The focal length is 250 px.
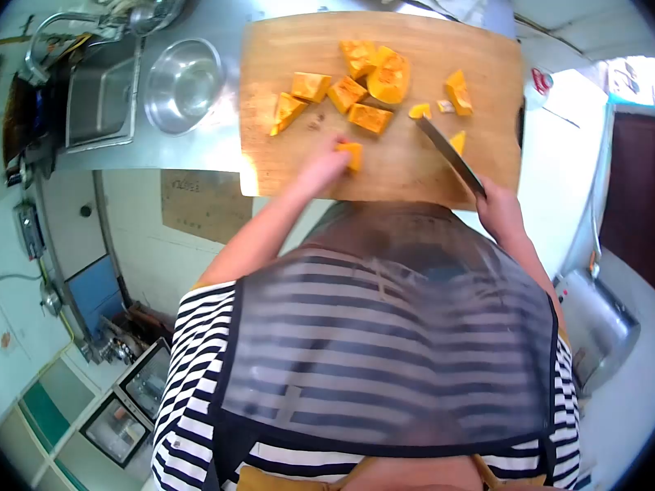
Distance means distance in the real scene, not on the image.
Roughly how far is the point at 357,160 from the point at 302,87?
170mm

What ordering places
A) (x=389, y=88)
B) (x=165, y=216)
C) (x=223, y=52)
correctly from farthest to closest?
1. (x=165, y=216)
2. (x=223, y=52)
3. (x=389, y=88)

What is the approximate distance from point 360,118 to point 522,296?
1.183 ft

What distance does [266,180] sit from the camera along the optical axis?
50.9 centimetres

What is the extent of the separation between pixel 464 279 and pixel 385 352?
0.104 meters

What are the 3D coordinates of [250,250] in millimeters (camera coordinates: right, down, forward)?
(-97, 7, 310)

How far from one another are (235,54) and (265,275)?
0.514m

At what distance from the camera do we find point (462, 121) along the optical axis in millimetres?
386

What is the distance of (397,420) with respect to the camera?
0.381 feet

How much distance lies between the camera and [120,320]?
5.445 feet

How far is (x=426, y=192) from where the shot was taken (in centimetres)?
46.0

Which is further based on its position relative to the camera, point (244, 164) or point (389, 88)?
point (244, 164)

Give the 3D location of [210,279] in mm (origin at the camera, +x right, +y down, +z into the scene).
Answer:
(-153, 47, 307)

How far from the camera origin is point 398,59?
33.4 cm

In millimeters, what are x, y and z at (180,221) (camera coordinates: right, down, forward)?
(-1021, -154, 1546)

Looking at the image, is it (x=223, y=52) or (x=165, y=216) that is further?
(x=165, y=216)

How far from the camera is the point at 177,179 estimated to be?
4.531ft

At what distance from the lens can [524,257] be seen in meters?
0.279

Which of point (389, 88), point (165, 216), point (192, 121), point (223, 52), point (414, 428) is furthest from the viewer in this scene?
point (165, 216)

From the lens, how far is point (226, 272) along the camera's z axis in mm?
306

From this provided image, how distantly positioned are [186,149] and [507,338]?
68.2 centimetres

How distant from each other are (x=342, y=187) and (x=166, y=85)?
497 millimetres

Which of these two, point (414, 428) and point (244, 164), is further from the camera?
point (244, 164)
